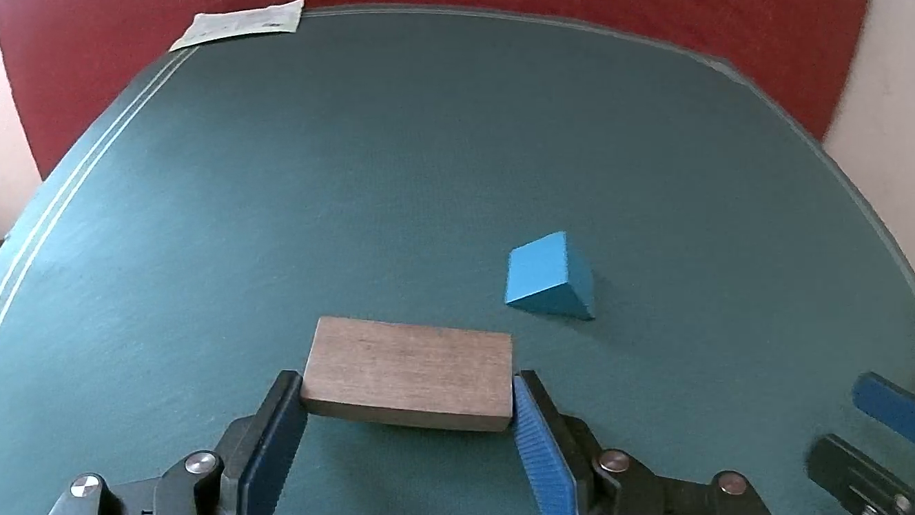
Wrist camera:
**What's the biggest dimension of the wooden block at pixel column 410, row 375?
A. 6 centimeters B. 3 centimeters**
A

**distance camera the wooden block at pixel column 410, row 375
A. 11 centimeters B. 21 centimeters**
A

